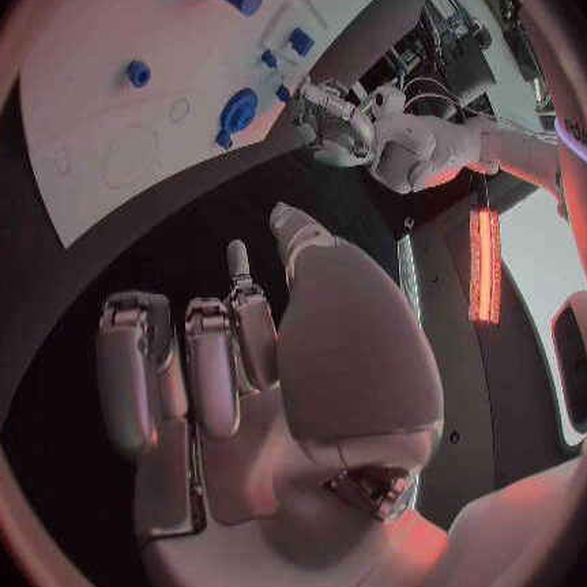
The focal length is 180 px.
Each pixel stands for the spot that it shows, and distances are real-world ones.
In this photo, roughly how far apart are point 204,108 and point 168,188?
0.120 meters

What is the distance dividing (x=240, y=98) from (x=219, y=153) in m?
0.101

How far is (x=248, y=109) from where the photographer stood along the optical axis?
0.196 metres

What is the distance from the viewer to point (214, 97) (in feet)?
0.491

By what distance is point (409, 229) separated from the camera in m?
2.235

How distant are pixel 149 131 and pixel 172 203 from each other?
0.538 ft

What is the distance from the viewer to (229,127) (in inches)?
8.06

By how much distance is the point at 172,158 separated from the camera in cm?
17.2

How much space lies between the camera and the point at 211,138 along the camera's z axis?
20.9 centimetres

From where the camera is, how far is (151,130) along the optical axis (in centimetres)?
11.5

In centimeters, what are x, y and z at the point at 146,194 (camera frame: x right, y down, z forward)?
(-19.7, -10.4, 18.3)

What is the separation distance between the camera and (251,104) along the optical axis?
0.631 feet

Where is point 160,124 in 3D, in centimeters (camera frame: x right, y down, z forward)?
(-13.0, -13.0, 11.9)

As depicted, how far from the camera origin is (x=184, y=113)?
0.443 ft

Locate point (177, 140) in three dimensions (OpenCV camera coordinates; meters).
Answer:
(-0.135, -0.141, 0.158)
